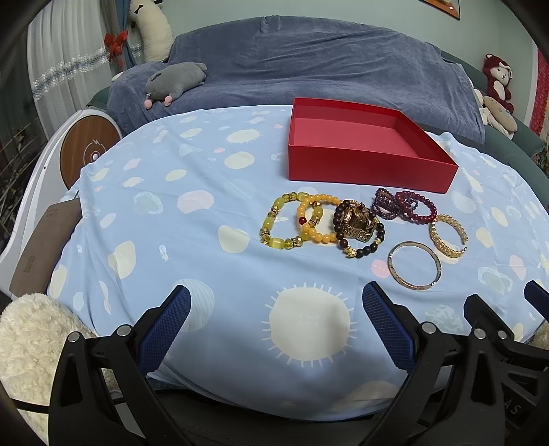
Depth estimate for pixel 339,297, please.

Approximately 15.3 cm.

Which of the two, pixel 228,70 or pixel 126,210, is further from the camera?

Pixel 228,70.

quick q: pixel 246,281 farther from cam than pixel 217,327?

Yes.

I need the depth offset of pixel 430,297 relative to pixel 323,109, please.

Approximately -25.3 cm.

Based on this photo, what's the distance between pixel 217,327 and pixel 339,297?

Approximately 9.6 cm.

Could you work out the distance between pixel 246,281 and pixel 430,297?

Approximately 16.4 cm.

